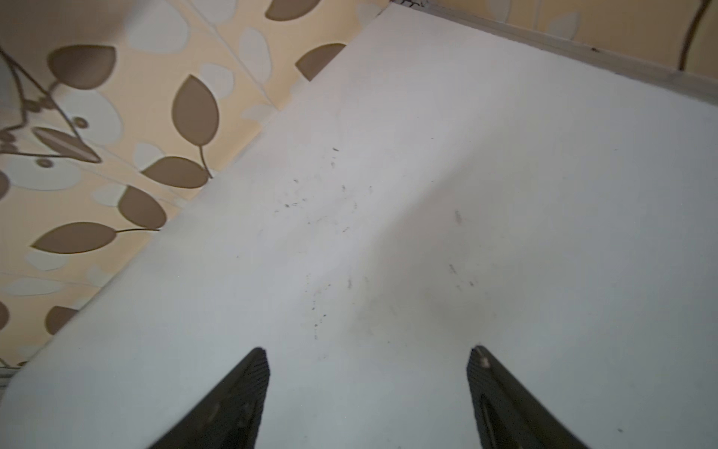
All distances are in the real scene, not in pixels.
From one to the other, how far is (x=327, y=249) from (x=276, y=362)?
118 mm

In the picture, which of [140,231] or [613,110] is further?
[140,231]

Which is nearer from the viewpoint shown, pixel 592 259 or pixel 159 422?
pixel 592 259

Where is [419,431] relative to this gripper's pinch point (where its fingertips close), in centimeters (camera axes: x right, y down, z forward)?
(3.8, 8.7, 8.1)

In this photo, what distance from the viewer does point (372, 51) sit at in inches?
16.83

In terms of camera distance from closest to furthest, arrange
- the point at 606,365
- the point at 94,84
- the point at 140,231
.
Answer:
the point at 606,365 → the point at 94,84 → the point at 140,231

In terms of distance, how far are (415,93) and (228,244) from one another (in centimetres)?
33.6

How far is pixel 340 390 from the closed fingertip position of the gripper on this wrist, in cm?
14.6

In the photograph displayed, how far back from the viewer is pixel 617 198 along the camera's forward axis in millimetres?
180

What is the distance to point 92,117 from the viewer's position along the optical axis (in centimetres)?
39.1

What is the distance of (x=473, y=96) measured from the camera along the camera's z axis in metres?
0.282

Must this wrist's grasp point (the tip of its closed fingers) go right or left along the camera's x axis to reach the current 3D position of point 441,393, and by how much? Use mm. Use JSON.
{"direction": "right", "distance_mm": 54}

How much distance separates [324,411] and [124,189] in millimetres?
528

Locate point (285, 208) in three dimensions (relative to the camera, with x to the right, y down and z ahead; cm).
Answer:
(-11.2, -1.6, 35.5)

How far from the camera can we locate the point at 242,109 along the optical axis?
47.6 cm

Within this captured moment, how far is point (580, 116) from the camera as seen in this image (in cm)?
21.9

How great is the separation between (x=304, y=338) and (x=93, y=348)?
1.527 feet

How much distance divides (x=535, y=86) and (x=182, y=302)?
517mm

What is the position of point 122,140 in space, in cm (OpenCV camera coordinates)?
(-41.0, -12.6, 42.5)

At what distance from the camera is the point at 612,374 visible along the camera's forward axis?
14.6 cm

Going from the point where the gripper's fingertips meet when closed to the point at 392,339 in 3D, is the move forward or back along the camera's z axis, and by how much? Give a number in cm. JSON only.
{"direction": "forward", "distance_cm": 11.6}

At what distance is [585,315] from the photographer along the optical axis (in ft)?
0.531

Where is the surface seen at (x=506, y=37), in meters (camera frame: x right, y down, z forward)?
(0.170, -0.205, 0.303)

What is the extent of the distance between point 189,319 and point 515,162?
43.7cm

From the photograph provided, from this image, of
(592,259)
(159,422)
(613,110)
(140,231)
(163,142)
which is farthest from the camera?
(140,231)

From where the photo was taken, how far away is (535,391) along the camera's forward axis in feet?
0.517

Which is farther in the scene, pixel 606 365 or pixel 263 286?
pixel 263 286
